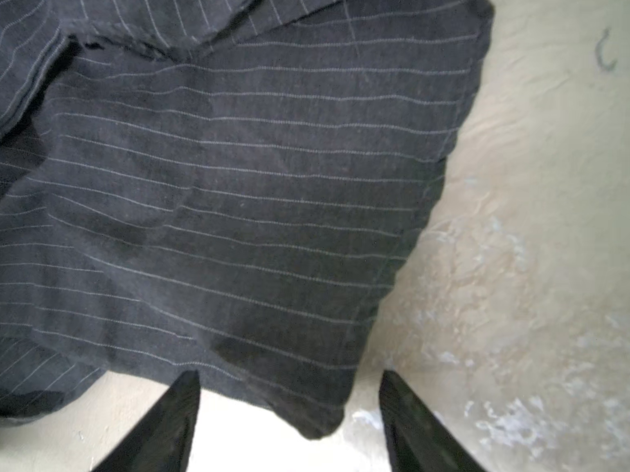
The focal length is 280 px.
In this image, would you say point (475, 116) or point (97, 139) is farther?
point (97, 139)

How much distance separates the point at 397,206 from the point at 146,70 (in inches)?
5.98

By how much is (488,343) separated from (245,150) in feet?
0.419

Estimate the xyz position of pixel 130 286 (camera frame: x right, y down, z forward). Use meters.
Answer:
(-0.089, 0.023, 0.125)

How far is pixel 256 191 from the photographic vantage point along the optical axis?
131 millimetres

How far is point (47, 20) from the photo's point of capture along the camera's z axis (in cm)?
14.8

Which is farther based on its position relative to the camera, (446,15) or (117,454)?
(446,15)

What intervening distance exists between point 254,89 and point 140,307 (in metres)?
0.121

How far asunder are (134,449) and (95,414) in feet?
0.419

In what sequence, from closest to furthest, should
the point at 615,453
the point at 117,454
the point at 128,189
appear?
the point at 117,454 → the point at 615,453 → the point at 128,189

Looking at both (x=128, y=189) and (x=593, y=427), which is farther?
(x=128, y=189)

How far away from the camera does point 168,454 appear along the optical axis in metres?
0.071

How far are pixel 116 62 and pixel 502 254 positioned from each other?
0.216 meters

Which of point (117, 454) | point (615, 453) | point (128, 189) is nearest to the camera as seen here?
point (117, 454)

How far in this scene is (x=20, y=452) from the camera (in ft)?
0.498

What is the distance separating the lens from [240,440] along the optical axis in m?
0.128

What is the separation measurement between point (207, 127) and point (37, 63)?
0.410 feet

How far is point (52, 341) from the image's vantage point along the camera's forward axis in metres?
0.142

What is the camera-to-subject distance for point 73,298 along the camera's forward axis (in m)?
0.145

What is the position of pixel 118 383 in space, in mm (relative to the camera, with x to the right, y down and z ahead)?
(-108, 75, 141)

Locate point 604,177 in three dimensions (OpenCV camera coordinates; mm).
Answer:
(103, -20, 110)

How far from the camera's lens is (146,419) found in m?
0.067

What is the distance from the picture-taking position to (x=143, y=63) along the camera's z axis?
0.480 feet
